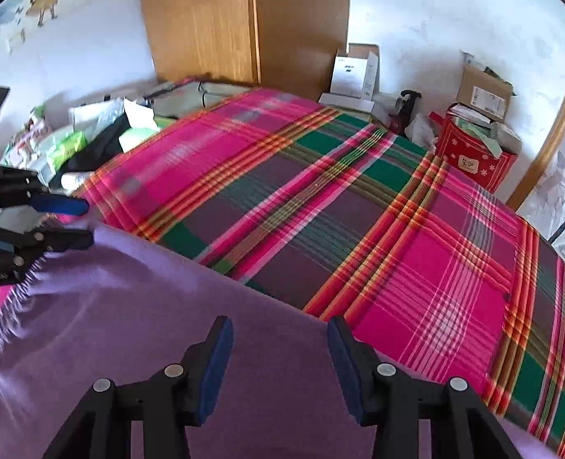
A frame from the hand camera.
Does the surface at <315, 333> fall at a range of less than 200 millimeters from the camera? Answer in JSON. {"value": true}
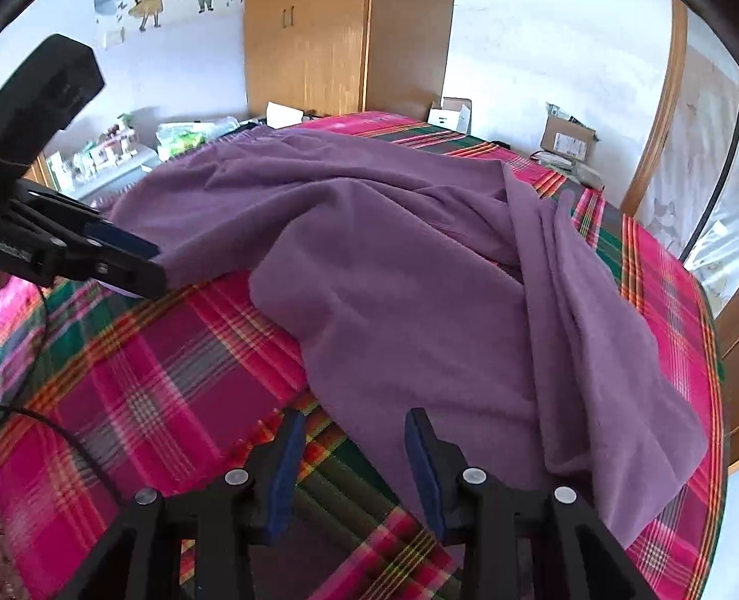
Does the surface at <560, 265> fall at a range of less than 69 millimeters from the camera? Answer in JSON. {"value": false}
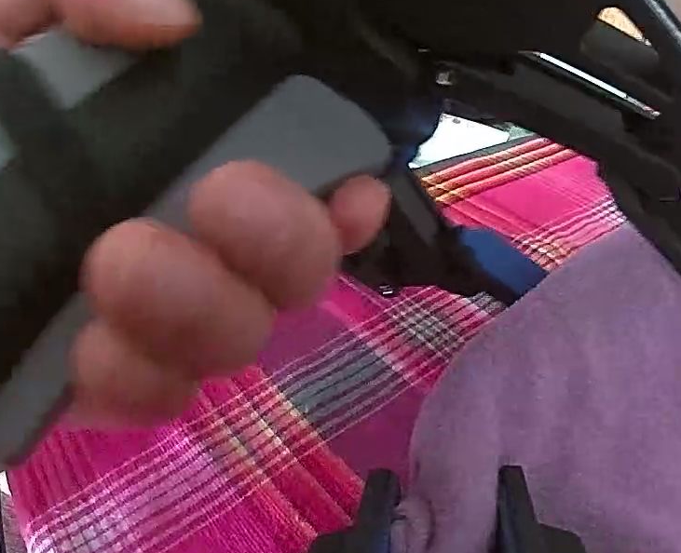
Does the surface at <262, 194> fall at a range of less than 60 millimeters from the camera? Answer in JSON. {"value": false}
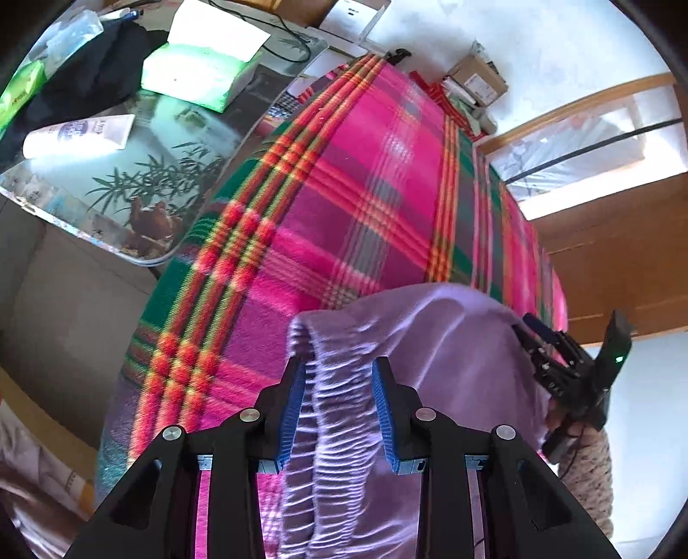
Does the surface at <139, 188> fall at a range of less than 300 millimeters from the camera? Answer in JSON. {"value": true}
